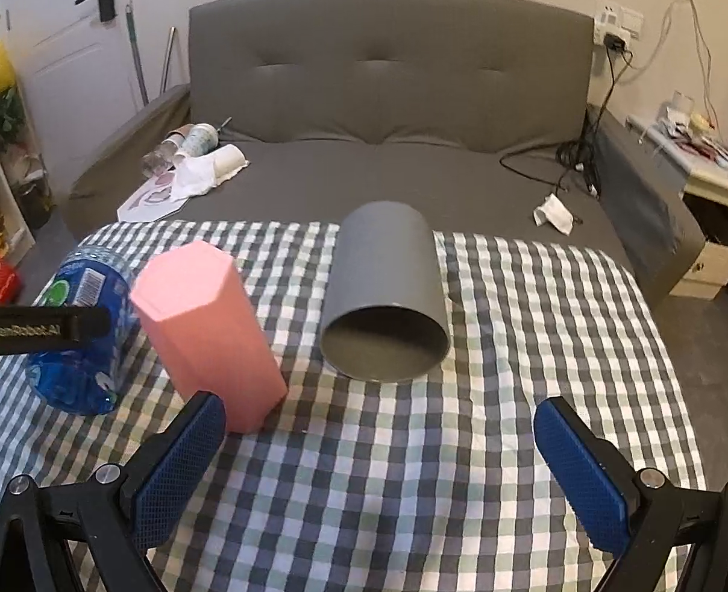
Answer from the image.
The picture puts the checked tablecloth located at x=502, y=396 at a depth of 20.4 cm.
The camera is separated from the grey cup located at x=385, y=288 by 18.1 cm.
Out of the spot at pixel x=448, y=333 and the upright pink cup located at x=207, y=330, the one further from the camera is the spot at pixel x=448, y=333.
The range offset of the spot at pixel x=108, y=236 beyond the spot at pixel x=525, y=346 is 10.3 cm.
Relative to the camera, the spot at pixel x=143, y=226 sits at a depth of 34.3 cm.
